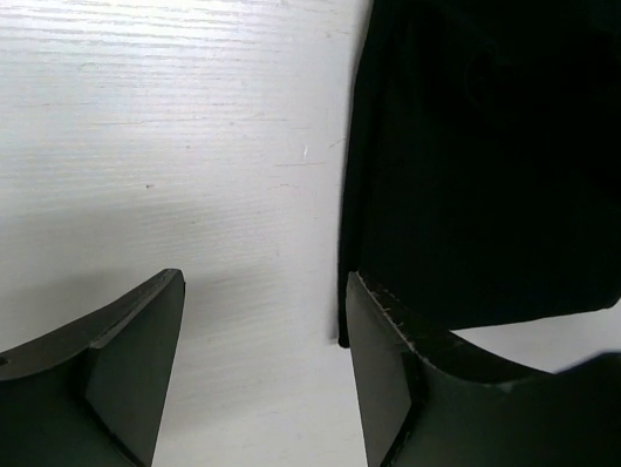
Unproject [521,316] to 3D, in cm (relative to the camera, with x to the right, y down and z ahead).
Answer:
(15.2, 6.0, 34.2)

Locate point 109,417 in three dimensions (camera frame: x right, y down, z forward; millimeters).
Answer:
(-38, 35, 85)

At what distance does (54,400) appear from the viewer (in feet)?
0.212

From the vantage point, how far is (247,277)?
0.776ft

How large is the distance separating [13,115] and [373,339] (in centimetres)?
16.4

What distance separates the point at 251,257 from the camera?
0.769ft

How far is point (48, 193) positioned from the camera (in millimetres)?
185

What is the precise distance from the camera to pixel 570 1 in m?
0.281

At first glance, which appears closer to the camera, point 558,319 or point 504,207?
point 504,207

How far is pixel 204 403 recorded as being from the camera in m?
0.243

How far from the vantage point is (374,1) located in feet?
0.751

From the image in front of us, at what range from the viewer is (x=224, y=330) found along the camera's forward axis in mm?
238

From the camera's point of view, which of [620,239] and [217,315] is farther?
[620,239]

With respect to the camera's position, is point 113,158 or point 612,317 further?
point 612,317

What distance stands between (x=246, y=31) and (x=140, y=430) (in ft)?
0.565

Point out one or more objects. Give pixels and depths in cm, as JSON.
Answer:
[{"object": "black t-shirt", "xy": [499, 155], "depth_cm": 29.0}]

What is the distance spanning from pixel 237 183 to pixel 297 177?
3.2cm
